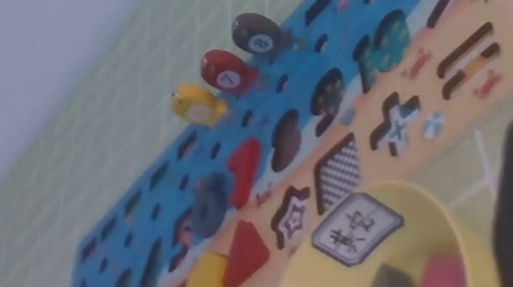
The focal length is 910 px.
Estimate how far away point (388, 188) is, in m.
0.352
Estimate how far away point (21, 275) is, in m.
0.869
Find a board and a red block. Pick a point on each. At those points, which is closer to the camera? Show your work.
Board: pixel (409, 45), depth ~ 45.3 cm
Red block: pixel (248, 254), depth ~ 50.2 cm
Depths: 45.3 < 50.2
Closer to the camera: board
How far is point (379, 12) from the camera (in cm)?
49.2
